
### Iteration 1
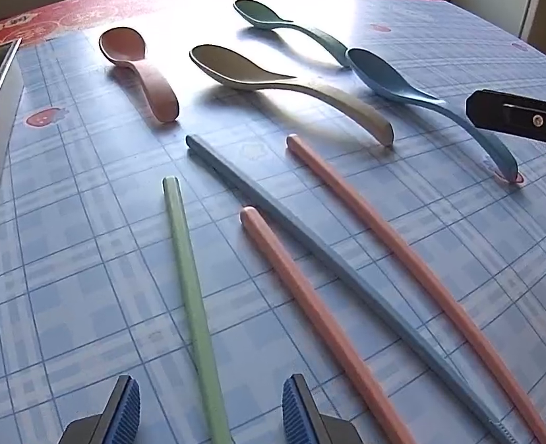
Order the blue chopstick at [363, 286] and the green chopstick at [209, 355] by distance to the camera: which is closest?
green chopstick
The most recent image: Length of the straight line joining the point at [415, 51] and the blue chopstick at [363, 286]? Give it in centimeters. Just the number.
31.4
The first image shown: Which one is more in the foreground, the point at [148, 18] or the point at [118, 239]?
point at [118, 239]

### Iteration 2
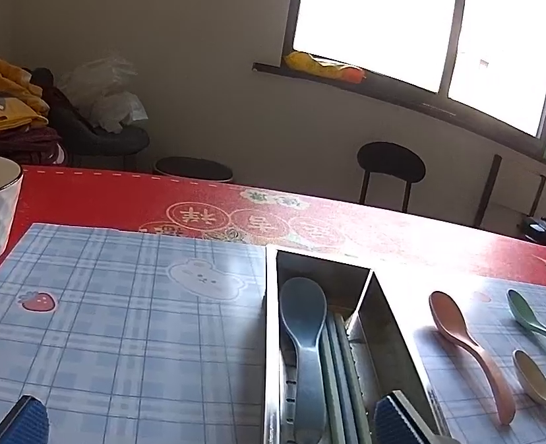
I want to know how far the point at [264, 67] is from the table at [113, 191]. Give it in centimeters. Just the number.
87.5
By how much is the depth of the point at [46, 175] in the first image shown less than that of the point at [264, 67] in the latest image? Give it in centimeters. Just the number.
101.7
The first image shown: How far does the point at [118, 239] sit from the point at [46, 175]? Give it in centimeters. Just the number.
7.1
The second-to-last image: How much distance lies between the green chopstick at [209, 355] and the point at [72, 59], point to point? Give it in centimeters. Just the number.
30.6
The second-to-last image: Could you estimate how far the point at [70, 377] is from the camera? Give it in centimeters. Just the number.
12.0
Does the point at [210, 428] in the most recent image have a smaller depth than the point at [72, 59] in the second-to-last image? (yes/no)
yes
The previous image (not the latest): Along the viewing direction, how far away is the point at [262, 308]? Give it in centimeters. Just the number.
14.8
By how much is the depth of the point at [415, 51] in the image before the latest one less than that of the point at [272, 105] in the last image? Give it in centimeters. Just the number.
90.1
